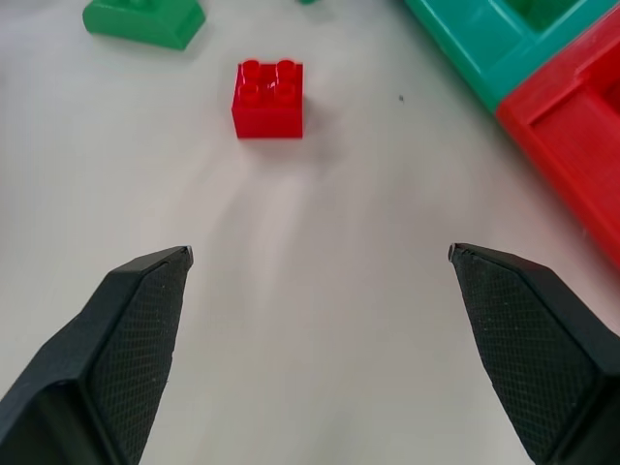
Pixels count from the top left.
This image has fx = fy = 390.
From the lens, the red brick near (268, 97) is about 18 cm away.
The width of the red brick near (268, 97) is 3 cm.
